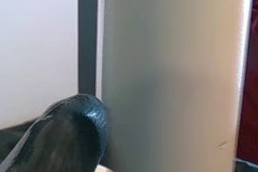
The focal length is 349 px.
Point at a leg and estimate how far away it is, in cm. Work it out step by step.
Pixel: (170, 104)
Edge pixels: (102, 94), (238, 94)
Apparent span = 238 − 102 = 136 px
Real span ≈ 3.7 cm
Depth = focal length × real span ÷ apparent span = 349 × 3.7 ÷ 136 = 9.5 cm
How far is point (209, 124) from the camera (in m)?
0.09
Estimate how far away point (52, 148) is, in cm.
6.9
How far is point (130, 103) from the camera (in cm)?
9.1
